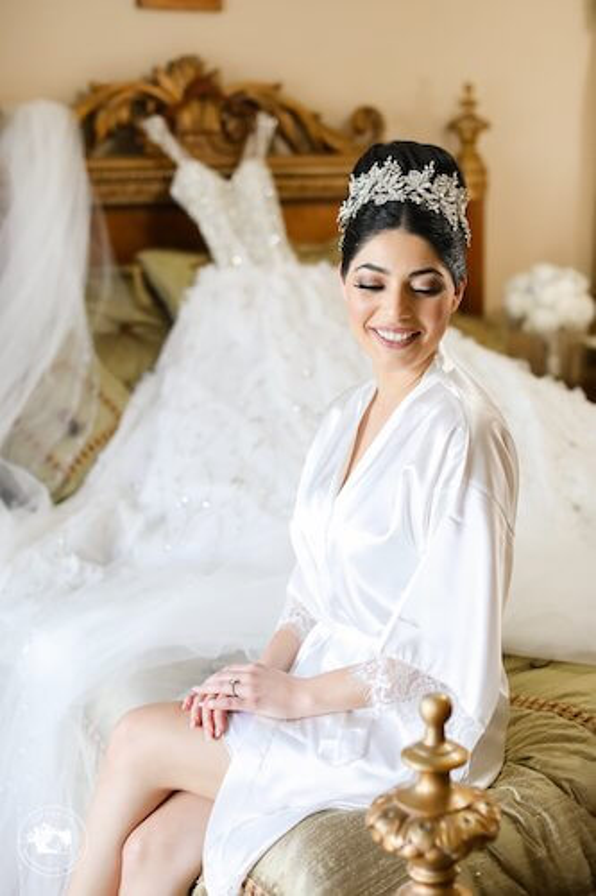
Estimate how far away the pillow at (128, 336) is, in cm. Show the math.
Opposite edges: (143, 274), (108, 372)
Actual size ≈ 27.5 cm
Size in the image = √((143 - 108)² + (372 - 274)²) = 104 px
Focal length ≈ 1190 px
Depth = focal length · actual size / size in the image = 1190 · 27.5 / 104 = 314.7 cm
